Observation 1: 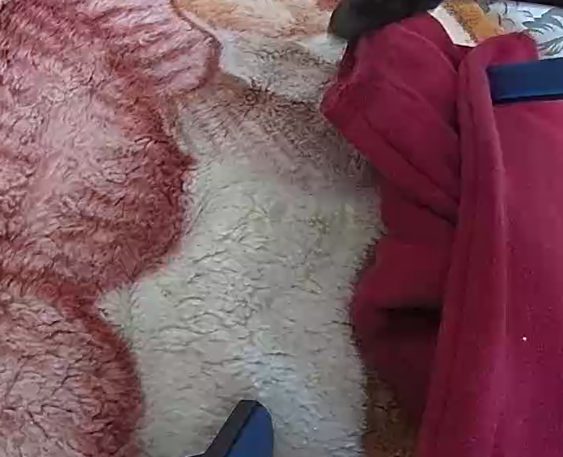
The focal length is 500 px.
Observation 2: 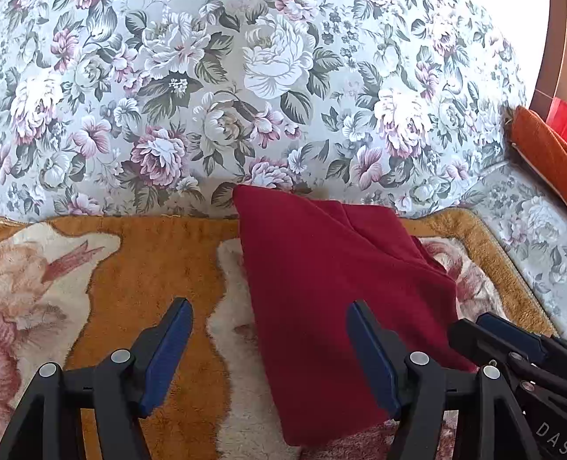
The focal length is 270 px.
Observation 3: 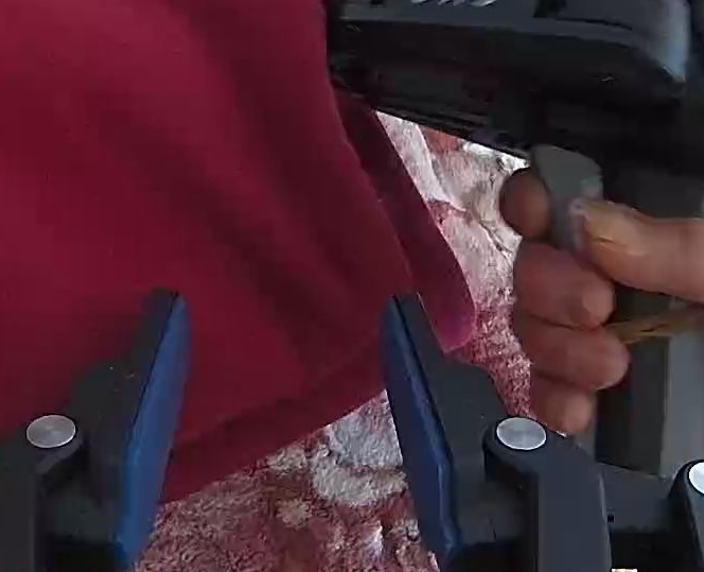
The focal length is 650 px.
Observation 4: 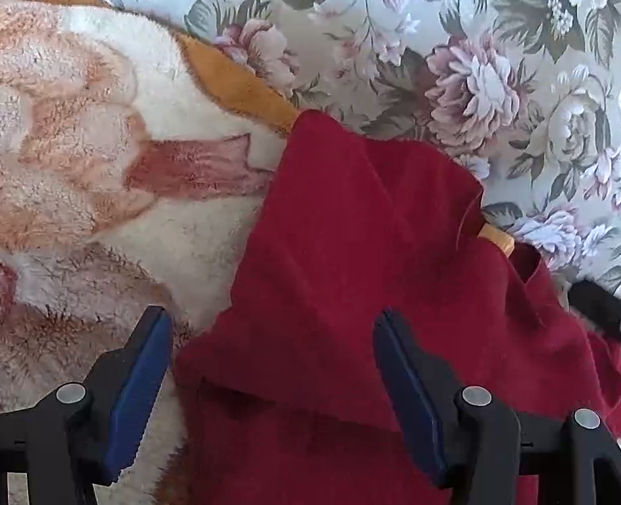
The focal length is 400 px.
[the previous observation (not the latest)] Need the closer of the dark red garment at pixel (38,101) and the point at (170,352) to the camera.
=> the point at (170,352)
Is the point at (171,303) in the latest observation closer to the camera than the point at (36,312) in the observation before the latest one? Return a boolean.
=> false
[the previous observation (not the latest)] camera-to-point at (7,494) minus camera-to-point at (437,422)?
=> -0.024m
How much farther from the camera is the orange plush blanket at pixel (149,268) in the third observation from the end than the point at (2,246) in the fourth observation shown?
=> 0.169m
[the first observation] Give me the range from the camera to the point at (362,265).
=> 0.156m
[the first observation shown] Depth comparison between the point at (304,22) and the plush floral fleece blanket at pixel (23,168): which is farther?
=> the point at (304,22)
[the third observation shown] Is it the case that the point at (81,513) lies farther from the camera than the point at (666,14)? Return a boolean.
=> false
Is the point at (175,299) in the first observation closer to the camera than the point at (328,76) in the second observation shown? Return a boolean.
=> true
